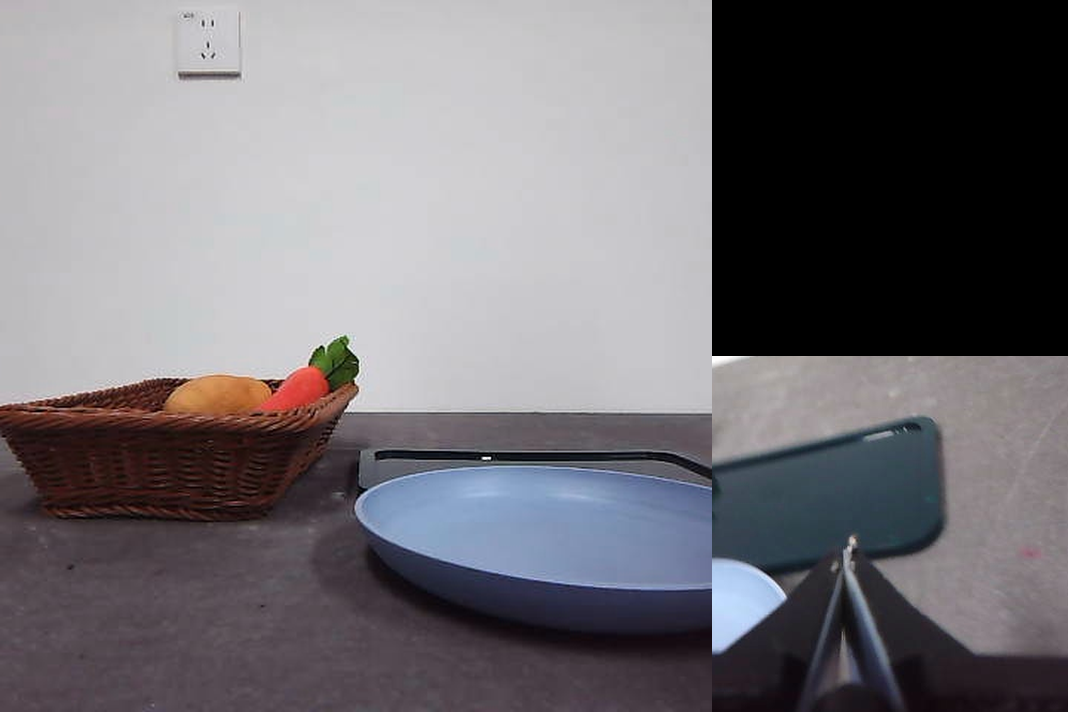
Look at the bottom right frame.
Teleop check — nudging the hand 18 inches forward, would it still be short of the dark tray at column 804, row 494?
No.
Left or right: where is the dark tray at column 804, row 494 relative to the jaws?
Left.
